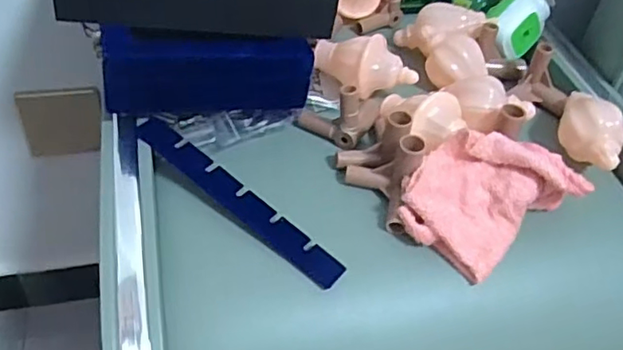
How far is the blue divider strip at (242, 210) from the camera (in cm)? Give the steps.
Edge pixels: (141, 124), (336, 280)
Physical size ~ 17.5 cm
Size in the image = sqrt((336 - 141)**2 + (280 - 124)**2) = 250 px
Focal length ~ 600 px
Depth = focal length * physical size / size in the image = 600 * 17.5 / 250 = 42.0 cm
